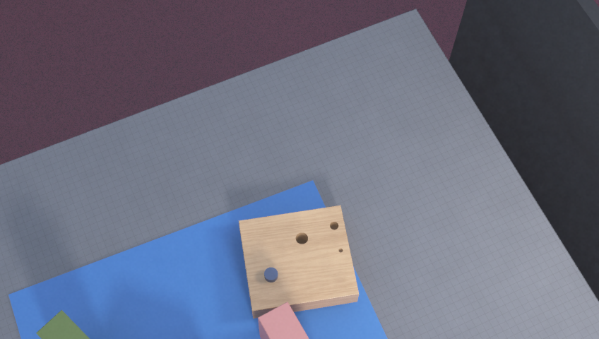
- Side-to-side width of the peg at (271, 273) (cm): 2 centimetres
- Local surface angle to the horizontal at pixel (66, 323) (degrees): 0 deg
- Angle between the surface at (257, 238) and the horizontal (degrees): 0 deg
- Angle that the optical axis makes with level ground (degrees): 64 deg
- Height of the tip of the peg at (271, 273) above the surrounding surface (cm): 1 centimetre
